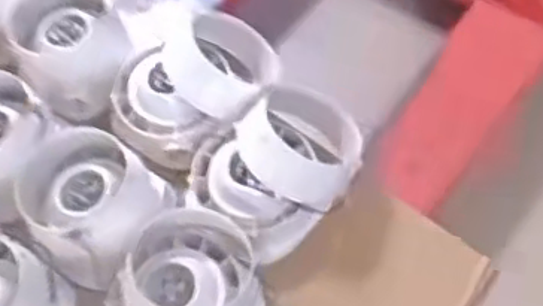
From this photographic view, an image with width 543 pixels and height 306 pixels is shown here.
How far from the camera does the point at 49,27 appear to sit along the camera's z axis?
0.995 metres

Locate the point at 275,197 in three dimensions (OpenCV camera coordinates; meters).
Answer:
(0.004, 0.044, 0.858)

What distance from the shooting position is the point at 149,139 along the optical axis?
0.927 metres

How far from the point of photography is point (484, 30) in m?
1.370

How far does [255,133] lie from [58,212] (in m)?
0.208

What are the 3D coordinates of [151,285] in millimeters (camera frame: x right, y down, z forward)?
(-111, 123, 819)

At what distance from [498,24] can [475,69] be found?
8.3 centimetres

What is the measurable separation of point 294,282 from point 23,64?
14.93 inches

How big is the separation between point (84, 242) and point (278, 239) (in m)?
0.186

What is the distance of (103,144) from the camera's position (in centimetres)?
88.7

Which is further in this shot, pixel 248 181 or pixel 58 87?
pixel 58 87

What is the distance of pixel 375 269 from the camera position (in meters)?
0.854

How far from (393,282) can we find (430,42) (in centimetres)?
94.4

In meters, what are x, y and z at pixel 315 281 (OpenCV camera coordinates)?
(0.044, 0.126, 0.855)

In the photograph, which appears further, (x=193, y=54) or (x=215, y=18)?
(x=215, y=18)

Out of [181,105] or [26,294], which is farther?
[181,105]

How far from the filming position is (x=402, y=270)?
0.856 meters

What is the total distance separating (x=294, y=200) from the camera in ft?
2.810

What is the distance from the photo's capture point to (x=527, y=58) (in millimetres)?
1403

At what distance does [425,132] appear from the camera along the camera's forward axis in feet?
4.616

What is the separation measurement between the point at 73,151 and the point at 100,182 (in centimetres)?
4.2
